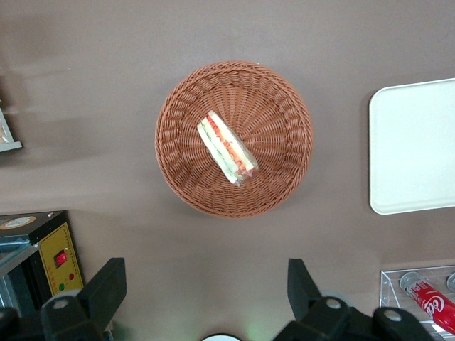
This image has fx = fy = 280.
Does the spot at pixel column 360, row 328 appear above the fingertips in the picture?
Nope

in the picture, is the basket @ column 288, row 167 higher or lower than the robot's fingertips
Higher

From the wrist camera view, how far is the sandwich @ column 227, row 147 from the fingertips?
About 32.3 centimetres

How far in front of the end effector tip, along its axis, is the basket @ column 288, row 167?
About 38.7 centimetres

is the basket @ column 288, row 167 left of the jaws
Nope

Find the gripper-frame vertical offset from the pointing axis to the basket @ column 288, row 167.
0.2 centimetres up

